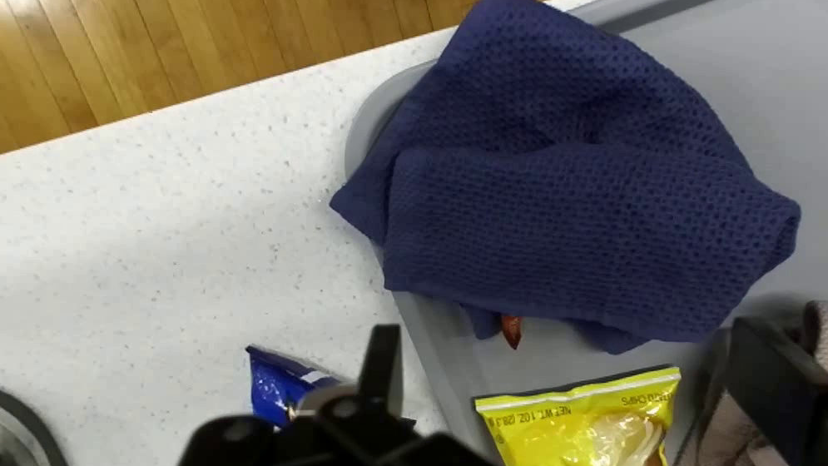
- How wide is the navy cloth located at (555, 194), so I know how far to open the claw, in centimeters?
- Maybe 19.9 cm.
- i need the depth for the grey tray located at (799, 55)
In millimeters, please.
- It's roughly 324 mm from the lens.
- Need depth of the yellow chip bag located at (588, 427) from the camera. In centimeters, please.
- Looks like 38.3 cm.
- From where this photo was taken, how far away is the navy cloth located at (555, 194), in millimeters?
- The navy cloth located at (555, 194) sits about 305 mm away.
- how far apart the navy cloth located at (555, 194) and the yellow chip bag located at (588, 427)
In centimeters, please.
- Just about 16.1 cm.
